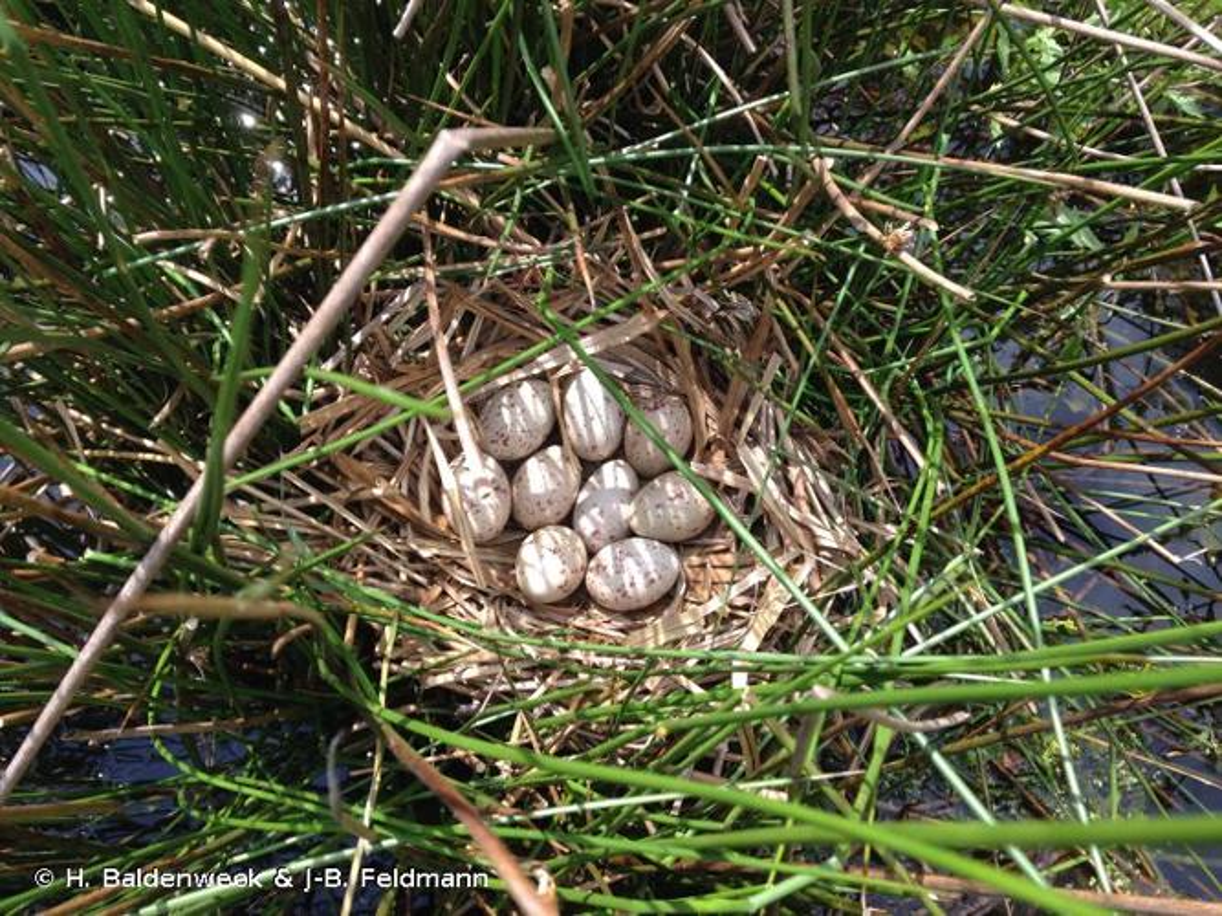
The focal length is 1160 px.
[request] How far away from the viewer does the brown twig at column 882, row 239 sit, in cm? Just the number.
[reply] 37.1
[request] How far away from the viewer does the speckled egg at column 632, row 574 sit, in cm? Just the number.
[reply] 46.0
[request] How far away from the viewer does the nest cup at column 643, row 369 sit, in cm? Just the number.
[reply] 48.6
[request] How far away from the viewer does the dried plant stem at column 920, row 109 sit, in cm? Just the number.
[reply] 39.7
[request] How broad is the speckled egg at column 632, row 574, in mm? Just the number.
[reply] 27
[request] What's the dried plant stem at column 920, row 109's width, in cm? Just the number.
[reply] 0.4
